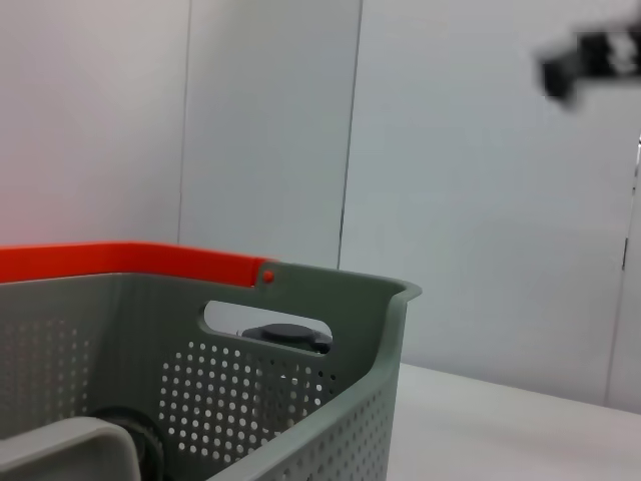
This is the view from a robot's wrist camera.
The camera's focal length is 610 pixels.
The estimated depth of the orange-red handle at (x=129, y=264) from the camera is 19 inches.
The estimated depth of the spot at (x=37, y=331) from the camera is 16 inches.
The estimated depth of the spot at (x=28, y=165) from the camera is 26 inches.
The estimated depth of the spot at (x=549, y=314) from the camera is 32 inches.
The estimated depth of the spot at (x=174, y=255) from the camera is 19 inches.
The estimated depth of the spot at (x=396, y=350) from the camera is 13 inches.
